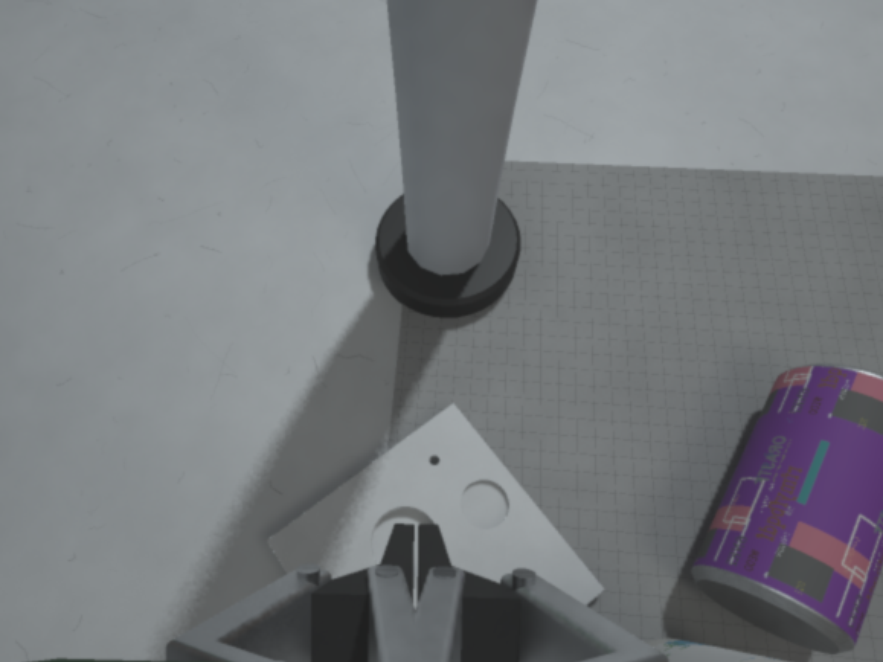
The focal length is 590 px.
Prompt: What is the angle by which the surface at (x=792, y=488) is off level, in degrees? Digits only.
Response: 36

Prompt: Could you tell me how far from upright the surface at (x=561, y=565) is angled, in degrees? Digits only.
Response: 90

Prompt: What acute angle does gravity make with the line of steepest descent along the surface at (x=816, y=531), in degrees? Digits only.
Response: 77

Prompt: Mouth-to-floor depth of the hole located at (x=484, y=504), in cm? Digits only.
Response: 0.3

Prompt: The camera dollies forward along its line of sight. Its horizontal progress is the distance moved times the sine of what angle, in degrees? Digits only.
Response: 24

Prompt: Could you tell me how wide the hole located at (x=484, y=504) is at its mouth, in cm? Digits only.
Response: 2.6

